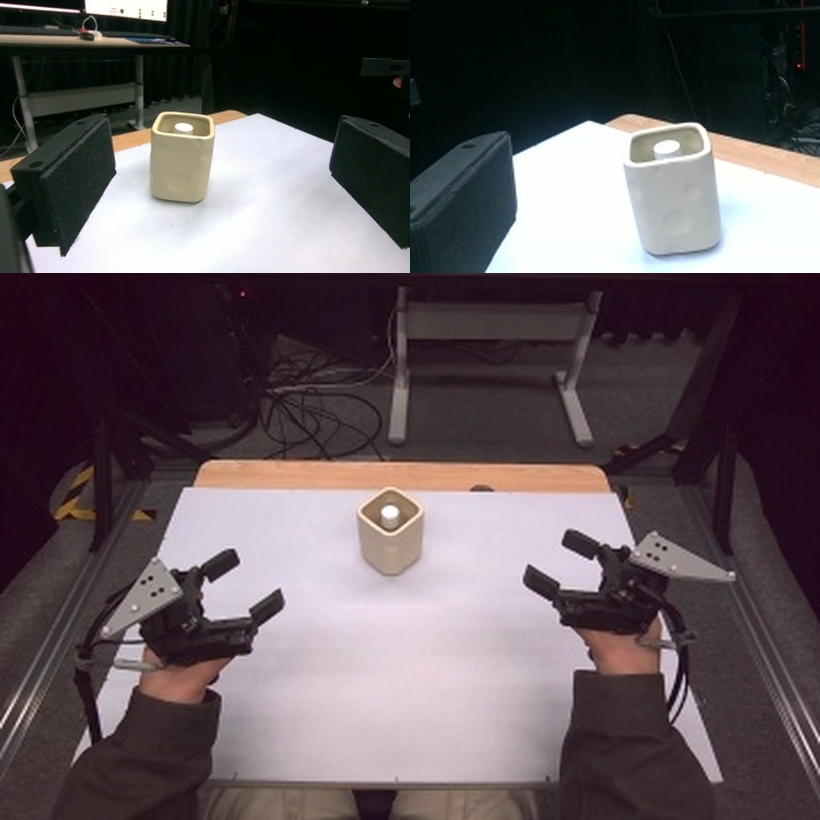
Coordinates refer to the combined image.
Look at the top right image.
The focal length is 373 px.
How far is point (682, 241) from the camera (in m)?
0.351
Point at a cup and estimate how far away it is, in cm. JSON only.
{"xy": [670, 184], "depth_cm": 32.6}
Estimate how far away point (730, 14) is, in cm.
124.7
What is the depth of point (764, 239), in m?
0.364
